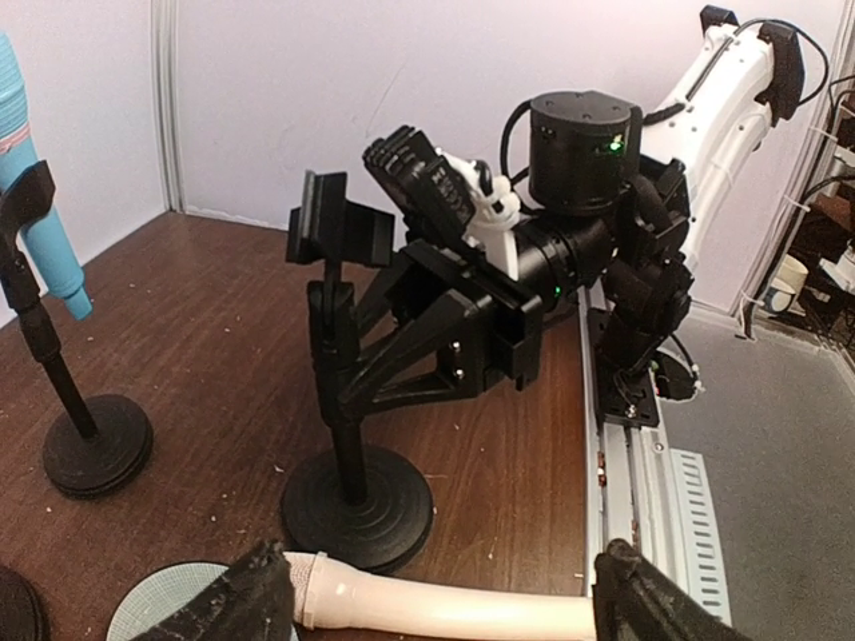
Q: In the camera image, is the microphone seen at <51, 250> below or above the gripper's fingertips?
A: above
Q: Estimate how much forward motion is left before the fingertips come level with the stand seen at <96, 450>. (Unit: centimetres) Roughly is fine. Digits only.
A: 15
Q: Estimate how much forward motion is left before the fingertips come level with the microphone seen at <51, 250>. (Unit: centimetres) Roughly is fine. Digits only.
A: 17
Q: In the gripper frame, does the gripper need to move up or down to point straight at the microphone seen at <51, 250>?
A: up
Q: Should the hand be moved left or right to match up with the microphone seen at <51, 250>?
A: left
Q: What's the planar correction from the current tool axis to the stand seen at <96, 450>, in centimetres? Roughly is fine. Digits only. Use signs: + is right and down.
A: (-28, 12)
